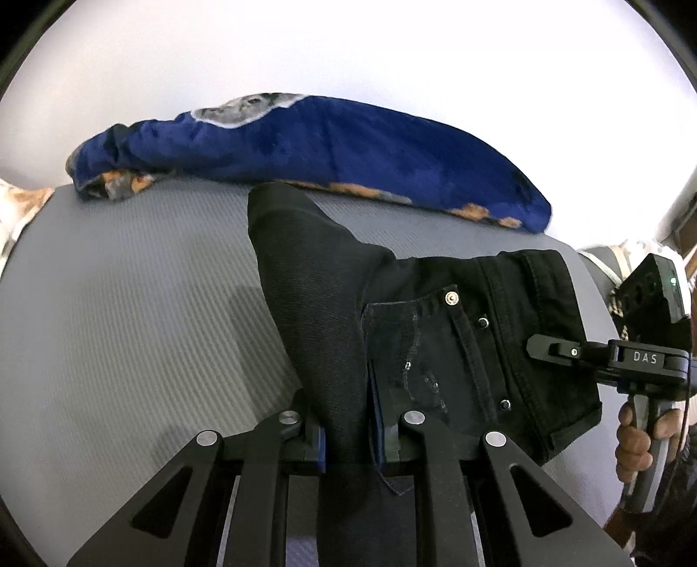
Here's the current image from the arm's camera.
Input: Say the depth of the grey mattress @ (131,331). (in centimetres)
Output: 16.7
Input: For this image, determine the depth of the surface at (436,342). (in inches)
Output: 6.6
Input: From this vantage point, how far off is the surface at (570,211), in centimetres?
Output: 49.7
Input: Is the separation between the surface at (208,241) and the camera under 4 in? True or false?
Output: false
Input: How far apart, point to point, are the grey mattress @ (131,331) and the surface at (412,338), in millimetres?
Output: 219
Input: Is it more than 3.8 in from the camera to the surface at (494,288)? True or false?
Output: true
